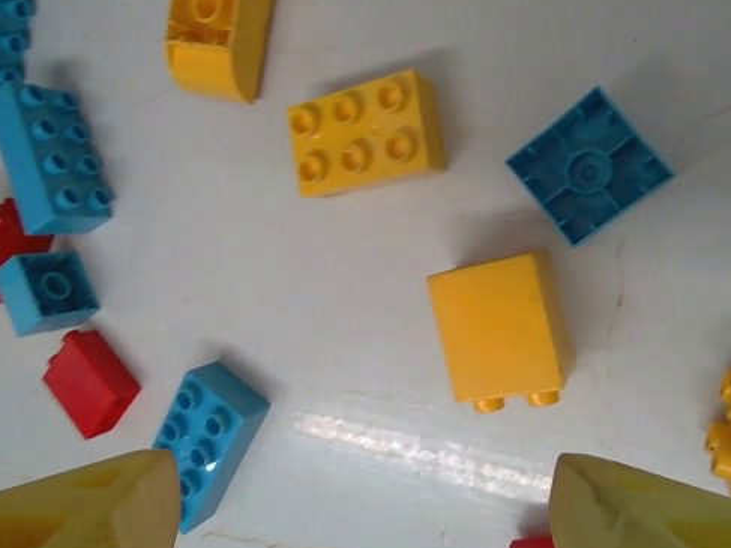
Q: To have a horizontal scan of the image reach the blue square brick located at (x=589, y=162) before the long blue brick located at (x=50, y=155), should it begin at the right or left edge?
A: right
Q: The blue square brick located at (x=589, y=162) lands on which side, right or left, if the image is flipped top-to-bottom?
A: right
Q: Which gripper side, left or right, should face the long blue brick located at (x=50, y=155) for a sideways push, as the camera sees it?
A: left
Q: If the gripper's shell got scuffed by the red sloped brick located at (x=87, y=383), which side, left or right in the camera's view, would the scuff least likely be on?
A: right
